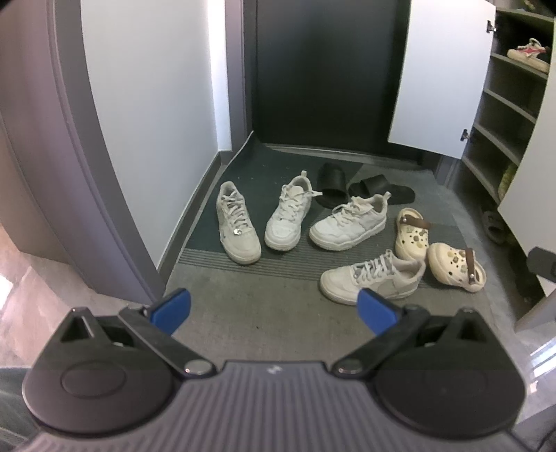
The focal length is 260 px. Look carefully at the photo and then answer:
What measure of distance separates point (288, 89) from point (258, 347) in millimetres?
1055

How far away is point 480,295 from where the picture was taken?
2.076ft

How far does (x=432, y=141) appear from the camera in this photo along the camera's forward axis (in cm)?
92.8

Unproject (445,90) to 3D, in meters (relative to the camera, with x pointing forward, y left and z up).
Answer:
(0.758, -0.683, 0.571)

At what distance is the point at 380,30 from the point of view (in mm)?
799

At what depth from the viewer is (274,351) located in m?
0.54

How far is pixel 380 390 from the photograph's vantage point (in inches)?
1.90

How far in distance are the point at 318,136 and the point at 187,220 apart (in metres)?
0.78

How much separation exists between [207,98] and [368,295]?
94.8cm

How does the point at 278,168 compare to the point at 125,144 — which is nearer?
the point at 125,144

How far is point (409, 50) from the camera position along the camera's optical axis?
691mm

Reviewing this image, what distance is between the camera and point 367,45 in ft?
2.83

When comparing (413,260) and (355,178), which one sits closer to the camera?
(413,260)

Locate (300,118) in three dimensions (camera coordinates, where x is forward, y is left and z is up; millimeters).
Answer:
(1150, -116, 544)

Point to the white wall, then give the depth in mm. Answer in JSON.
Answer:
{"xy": [146, 114], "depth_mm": 489}

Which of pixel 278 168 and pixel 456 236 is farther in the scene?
pixel 278 168

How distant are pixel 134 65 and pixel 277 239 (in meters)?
0.57

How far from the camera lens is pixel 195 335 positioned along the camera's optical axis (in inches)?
22.04
